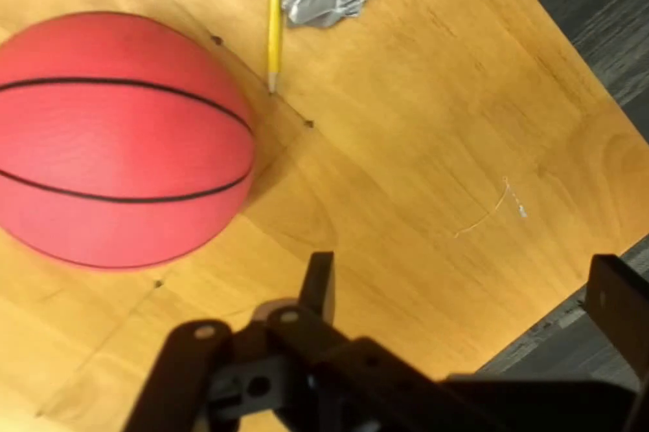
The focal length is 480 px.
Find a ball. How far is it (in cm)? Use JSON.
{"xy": [107, 136], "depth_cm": 18.8}
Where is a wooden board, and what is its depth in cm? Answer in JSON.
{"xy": [453, 99], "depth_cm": 29.6}
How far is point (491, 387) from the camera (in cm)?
9.4
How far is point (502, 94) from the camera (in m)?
0.298
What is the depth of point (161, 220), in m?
0.212
